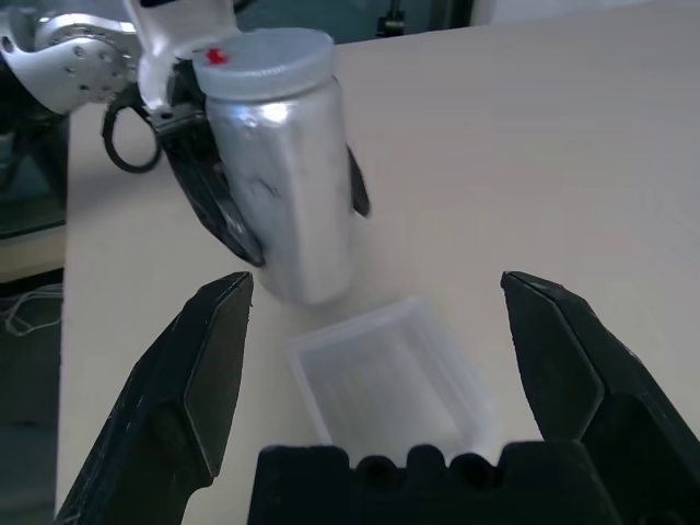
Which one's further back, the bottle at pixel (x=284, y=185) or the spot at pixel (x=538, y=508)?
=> bottle at pixel (x=284, y=185)
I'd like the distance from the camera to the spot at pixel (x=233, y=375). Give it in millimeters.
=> 104
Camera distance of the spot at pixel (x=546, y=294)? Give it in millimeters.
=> 100
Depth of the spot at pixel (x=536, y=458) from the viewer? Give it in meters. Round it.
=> 0.06
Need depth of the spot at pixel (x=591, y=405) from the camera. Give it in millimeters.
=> 78
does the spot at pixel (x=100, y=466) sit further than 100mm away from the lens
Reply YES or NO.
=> NO
